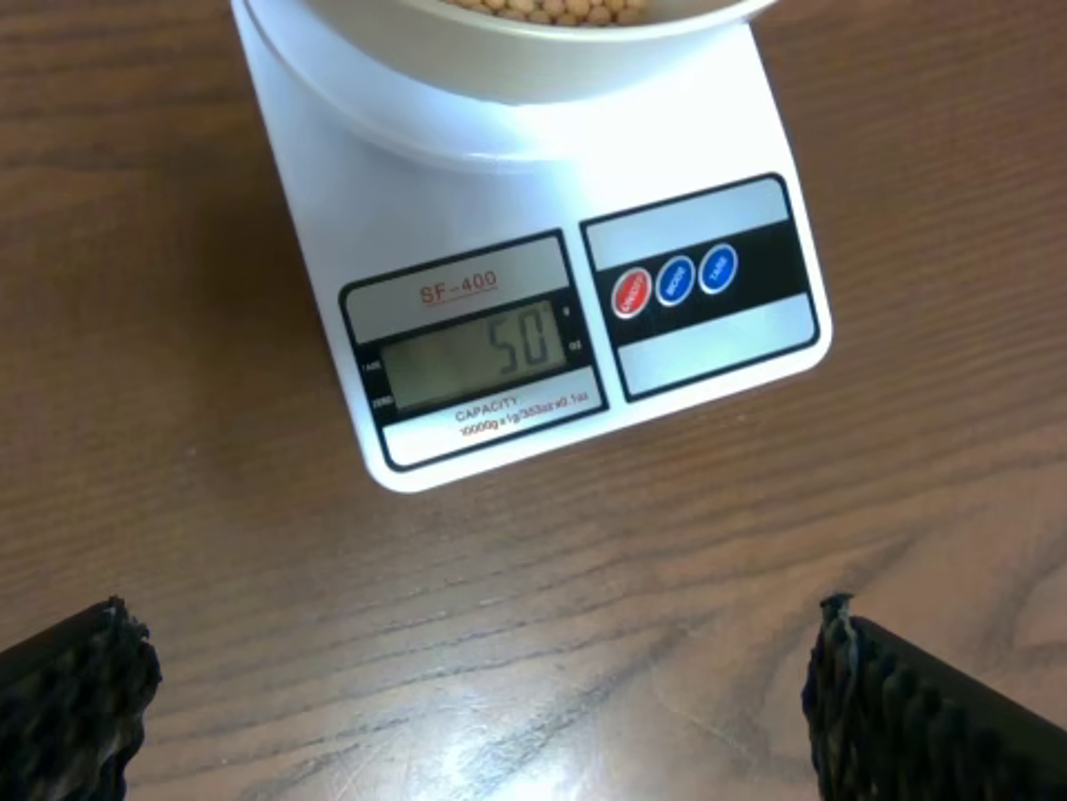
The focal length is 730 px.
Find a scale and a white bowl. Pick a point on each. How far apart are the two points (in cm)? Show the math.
Scale: pixel (561, 252), depth ≈ 21.1 cm
White bowl: pixel (487, 56), depth ≈ 14.0 cm
Offset in the image plane ≈ 3.2 cm
Depth offset = 21.1 - 14.0 = 7.1 cm
Total distance = sqrt(offset in the image plane^2 + depth offset^2) = sqrt(3.2^2 + 7.1^2) = 7.8 cm
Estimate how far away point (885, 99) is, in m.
0.25
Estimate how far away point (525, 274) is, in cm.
20.9
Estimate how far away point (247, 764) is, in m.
0.21
